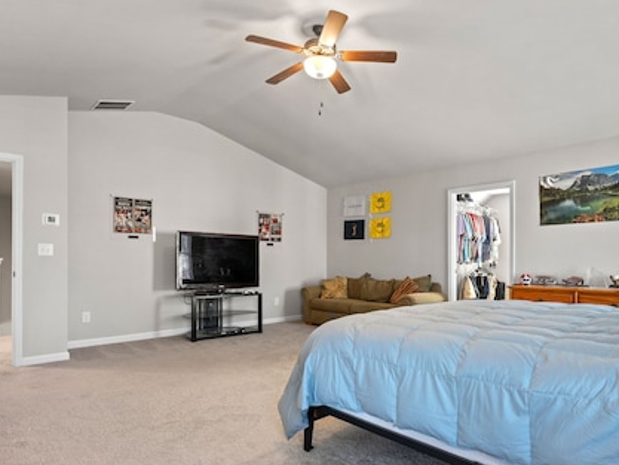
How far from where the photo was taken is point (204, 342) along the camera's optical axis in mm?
5195

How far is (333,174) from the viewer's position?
6836 millimetres

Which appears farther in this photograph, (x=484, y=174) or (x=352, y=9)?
(x=484, y=174)

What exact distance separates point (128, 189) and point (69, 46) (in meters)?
2.37

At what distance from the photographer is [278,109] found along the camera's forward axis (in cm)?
519

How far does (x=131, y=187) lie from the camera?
5557 mm

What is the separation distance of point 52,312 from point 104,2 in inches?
121

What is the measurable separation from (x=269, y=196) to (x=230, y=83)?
2.45 m

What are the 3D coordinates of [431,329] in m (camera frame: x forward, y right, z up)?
(1.94, 0.58, -0.46)

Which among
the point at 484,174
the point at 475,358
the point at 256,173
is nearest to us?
the point at 475,358

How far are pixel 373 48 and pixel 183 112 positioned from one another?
2.95 meters

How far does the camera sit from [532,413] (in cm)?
134

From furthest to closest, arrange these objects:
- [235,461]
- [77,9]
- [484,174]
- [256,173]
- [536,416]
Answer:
1. [256,173]
2. [484,174]
3. [77,9]
4. [235,461]
5. [536,416]

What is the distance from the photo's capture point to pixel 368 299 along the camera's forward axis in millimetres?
6265

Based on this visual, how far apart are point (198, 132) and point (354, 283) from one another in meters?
3.19

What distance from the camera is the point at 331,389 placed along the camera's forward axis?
78.6 inches

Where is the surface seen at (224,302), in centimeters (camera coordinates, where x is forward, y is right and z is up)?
(628, -124, -106)

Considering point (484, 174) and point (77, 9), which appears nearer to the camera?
point (77, 9)

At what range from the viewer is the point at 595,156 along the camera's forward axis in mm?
4321

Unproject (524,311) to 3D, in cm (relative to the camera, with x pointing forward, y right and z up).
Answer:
(256, 137, -50)

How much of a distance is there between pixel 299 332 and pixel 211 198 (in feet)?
7.54

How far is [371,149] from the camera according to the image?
5726 millimetres

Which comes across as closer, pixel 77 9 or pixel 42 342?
pixel 77 9
